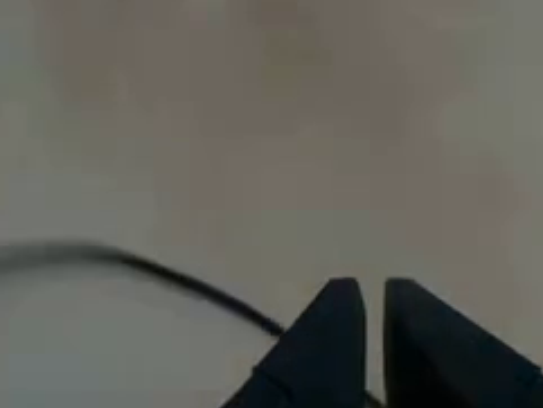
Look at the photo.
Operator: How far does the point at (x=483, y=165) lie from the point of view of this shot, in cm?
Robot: 17.4
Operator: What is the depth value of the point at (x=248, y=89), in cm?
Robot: 17.3
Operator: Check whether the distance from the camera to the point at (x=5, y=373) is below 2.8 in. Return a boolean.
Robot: false
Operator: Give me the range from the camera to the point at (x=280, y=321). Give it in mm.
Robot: 153
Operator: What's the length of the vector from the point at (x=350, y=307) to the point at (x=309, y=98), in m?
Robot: 0.089
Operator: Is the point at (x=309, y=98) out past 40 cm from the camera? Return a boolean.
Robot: false
